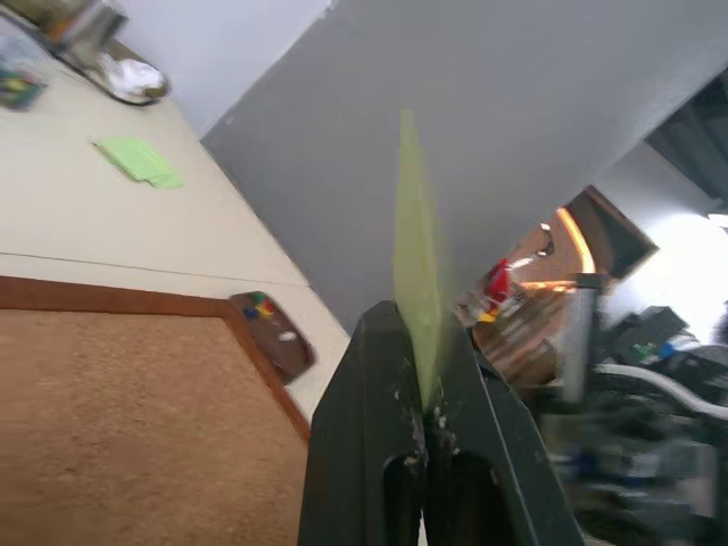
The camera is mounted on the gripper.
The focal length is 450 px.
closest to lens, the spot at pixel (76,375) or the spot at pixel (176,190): the spot at pixel (76,375)
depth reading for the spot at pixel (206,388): 362 millimetres
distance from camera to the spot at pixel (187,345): 383 millimetres
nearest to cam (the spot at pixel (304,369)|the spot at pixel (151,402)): the spot at pixel (151,402)
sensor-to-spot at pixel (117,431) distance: 269 millimetres
